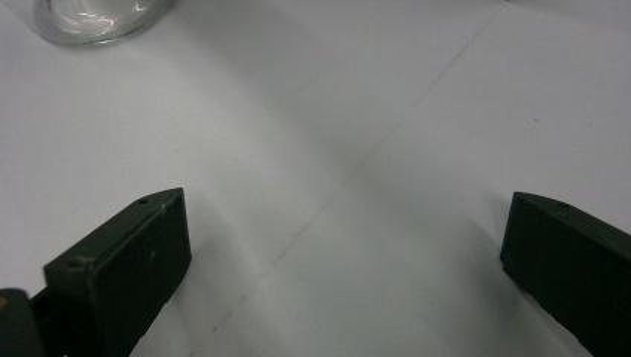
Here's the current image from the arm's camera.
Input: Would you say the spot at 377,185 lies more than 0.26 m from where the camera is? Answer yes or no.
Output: no
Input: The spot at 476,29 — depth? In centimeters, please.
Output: 13.9
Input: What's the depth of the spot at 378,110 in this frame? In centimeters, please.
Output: 12.1
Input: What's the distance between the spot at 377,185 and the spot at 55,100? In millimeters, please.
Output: 126
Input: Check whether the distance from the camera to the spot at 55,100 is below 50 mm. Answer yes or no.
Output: no
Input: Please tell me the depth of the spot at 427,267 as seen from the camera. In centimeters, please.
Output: 9.6
